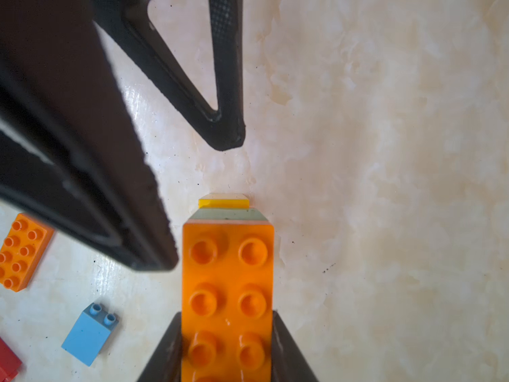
lateral and vertical end effector move to the light blue brick seen at [94, 326]: Left by 12.0 cm / down by 10.6 cm
the top orange brick seen at [28, 236] lateral displacement relative to the gripper: Left by 18.1 cm
measured depth of the top orange brick seen at [28, 236]: 21.0 cm
